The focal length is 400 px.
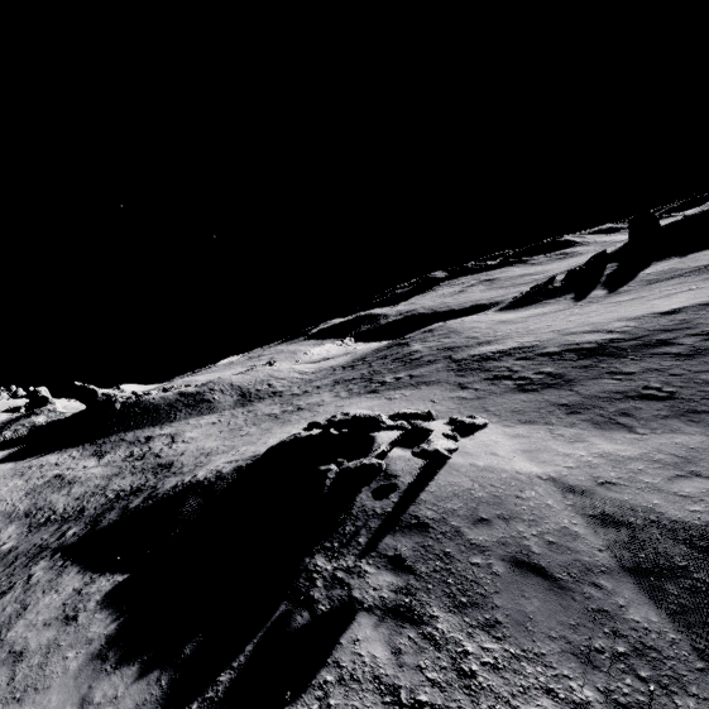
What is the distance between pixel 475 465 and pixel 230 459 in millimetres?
10118

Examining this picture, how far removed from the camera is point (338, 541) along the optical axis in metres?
8.83

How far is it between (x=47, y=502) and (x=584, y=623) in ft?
84.6

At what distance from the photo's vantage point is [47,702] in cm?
693

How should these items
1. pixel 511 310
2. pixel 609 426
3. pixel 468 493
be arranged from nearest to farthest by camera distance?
pixel 468 493 < pixel 609 426 < pixel 511 310

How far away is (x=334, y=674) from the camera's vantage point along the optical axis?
5837mm

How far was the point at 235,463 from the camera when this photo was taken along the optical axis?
1473 centimetres

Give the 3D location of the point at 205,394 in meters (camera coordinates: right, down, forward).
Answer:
(-14.02, 3.95, 38.09)

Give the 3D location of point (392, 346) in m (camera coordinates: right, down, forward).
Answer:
(3.36, -0.54, 35.66)

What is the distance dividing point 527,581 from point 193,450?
20582 millimetres

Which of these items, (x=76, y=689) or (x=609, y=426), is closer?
(x=76, y=689)

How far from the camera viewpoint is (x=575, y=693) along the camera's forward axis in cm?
523

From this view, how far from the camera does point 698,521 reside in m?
7.07

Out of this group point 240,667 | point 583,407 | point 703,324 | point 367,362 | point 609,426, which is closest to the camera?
point 240,667

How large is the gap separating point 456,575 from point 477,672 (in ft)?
5.85

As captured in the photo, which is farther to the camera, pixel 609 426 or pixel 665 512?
pixel 609 426

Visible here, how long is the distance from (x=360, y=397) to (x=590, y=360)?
36.3ft

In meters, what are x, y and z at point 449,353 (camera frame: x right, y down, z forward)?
(5.86, 0.01, 24.91)

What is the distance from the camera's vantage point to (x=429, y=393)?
60.1 feet

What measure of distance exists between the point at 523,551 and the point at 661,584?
2.08 m

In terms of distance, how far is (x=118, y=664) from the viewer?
7291mm

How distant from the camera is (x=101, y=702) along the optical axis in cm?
655

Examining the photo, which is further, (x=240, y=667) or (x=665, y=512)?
(x=665, y=512)
